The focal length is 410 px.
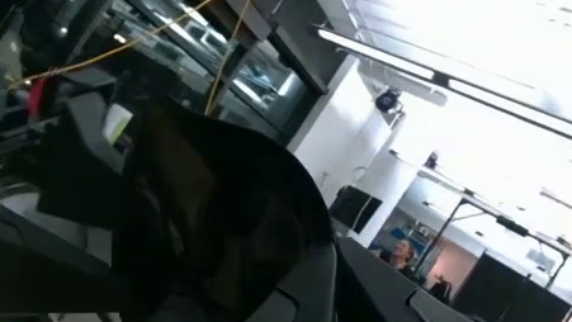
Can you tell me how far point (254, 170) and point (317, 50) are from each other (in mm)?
4819

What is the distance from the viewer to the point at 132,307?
0.448 feet

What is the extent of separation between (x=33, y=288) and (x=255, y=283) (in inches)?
2.92

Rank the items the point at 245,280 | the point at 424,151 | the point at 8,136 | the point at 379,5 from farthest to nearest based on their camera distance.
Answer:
1. the point at 424,151
2. the point at 379,5
3. the point at 8,136
4. the point at 245,280

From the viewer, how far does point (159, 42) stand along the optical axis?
374.4 centimetres

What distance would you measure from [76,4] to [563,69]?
149.87 inches

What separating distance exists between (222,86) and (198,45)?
49.2 cm

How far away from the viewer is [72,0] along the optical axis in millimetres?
3194

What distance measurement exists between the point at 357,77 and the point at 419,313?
16.883 feet

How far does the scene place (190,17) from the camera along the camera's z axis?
385.0 centimetres

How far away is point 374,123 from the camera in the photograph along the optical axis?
17.098ft

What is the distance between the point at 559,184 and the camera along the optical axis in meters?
4.26

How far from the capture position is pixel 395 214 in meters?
4.55

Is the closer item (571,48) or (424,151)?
(571,48)

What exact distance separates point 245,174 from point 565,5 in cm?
340.7

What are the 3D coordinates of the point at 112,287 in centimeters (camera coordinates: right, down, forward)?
(-5.7, 4.2, 13.5)

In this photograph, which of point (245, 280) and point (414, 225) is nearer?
point (245, 280)

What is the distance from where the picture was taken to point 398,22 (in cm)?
408.5

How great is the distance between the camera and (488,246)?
382.1 centimetres

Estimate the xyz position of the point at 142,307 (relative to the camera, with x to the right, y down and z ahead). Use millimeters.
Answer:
(-47, 48, 135)

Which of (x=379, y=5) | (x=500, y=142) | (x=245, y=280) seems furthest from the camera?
(x=500, y=142)

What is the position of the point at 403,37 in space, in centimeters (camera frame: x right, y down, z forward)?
(122.1, -127.2, 426.1)

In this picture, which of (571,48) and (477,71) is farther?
(477,71)
